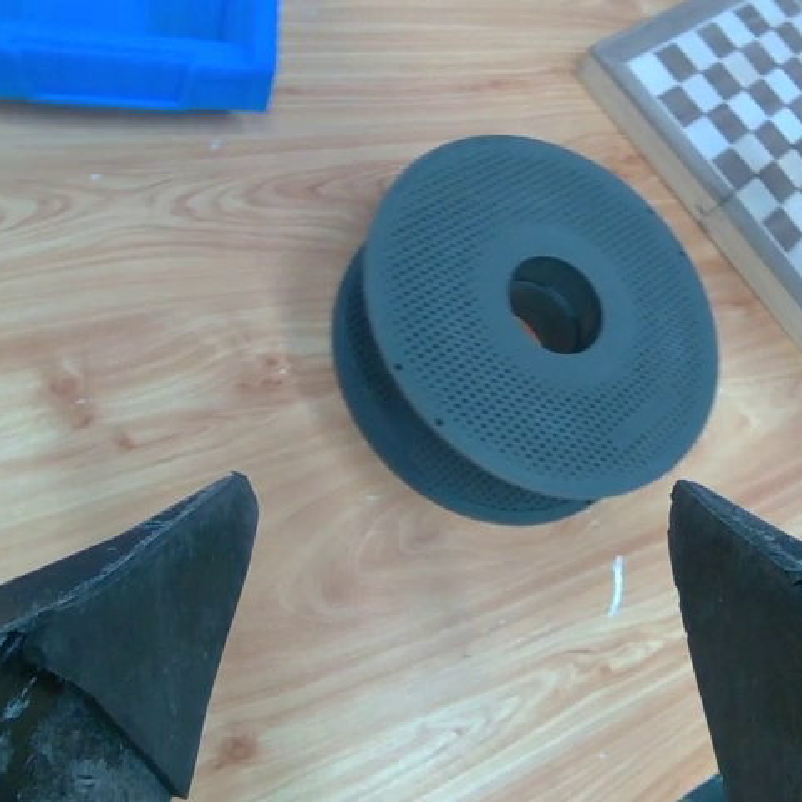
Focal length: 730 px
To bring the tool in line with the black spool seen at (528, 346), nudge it right.
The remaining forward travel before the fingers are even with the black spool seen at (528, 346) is 16 cm.
